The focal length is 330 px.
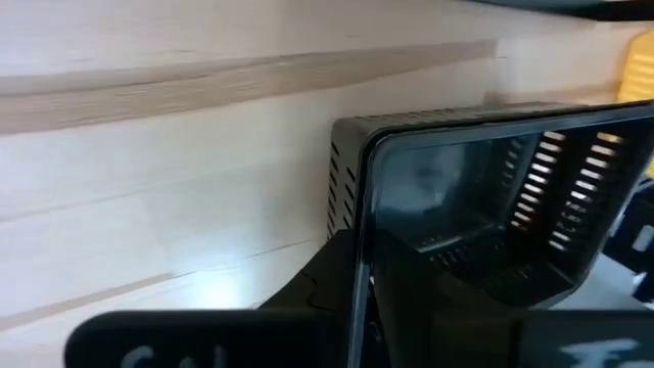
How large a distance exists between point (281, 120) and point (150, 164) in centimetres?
5.0

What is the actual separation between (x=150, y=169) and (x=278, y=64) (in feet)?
0.195

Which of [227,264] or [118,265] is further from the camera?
[227,264]

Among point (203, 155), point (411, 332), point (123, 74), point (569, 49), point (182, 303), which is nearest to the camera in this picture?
point (411, 332)

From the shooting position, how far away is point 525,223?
204 mm

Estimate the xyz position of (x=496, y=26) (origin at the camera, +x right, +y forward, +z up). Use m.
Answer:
(0.081, 0.160, 0.079)

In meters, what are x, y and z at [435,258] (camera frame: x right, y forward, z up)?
(0.062, 0.192, -0.041)

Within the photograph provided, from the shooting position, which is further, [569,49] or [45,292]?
[569,49]

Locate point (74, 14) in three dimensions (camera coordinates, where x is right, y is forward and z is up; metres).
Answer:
(-0.071, 0.091, 0.048)

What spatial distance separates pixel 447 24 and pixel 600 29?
125mm

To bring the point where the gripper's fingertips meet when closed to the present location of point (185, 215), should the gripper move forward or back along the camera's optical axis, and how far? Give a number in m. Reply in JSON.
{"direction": "forward", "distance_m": 0.022}

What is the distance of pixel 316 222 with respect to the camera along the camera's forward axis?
0.164 metres

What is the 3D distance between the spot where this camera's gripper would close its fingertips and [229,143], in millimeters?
63

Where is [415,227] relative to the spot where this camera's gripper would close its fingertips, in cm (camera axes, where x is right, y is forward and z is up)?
(3.9, 7.9, -0.4)

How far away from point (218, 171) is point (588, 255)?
19.9cm

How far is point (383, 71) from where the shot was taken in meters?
0.143

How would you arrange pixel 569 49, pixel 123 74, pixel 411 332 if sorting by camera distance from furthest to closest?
pixel 569 49
pixel 123 74
pixel 411 332

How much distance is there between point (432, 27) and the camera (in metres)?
0.145

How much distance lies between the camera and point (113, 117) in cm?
10.5

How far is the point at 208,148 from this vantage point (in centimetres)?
12.4

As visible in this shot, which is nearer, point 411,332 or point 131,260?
point 411,332

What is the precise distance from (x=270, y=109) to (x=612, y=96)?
255 millimetres

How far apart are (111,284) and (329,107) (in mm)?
113

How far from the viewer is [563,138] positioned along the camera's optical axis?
0.590ft

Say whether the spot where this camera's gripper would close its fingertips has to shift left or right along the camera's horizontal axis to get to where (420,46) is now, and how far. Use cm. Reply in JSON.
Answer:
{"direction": "right", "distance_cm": 3.0}

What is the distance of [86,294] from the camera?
127 mm

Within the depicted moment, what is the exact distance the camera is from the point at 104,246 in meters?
0.122
